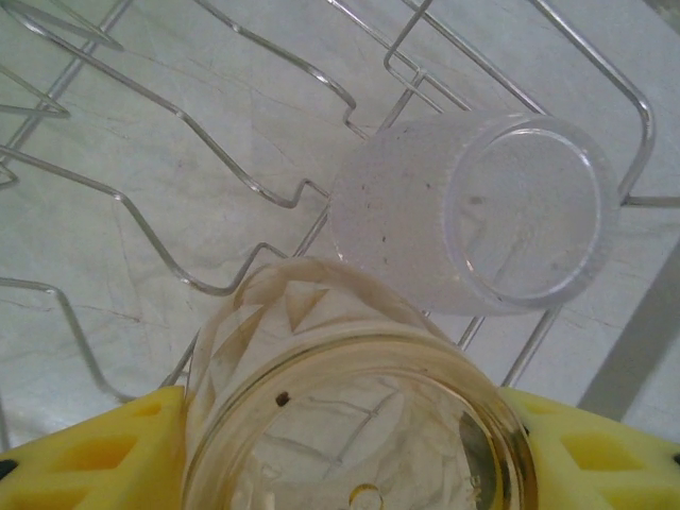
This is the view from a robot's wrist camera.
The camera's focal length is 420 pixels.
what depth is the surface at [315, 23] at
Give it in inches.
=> Approx. 7.7 inches.
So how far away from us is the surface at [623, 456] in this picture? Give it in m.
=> Approx. 0.069 meters.
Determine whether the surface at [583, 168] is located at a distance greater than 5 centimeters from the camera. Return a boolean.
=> True
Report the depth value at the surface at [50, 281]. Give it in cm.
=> Approx. 17.8 centimeters.
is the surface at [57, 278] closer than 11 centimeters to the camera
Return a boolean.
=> False
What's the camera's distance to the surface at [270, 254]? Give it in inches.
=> Approx. 7.7 inches.
